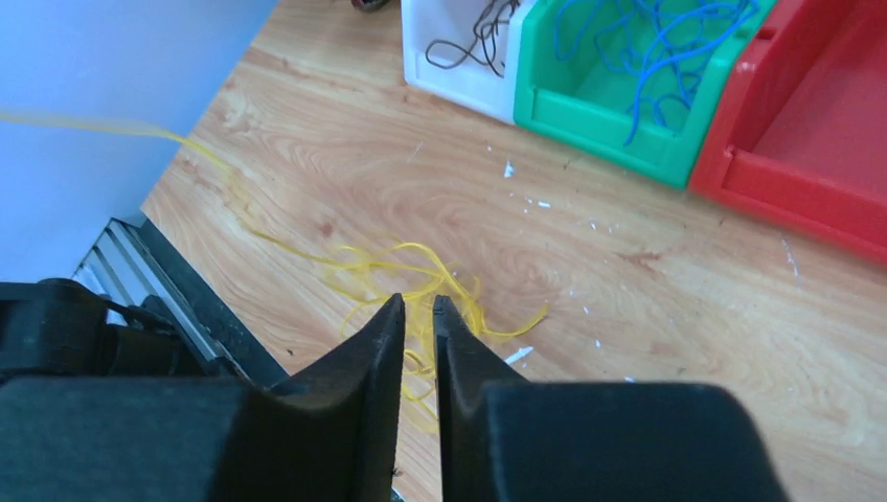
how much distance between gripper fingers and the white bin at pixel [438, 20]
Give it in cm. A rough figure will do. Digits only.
29
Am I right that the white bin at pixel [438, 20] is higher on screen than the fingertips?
yes
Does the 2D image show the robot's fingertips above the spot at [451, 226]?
no
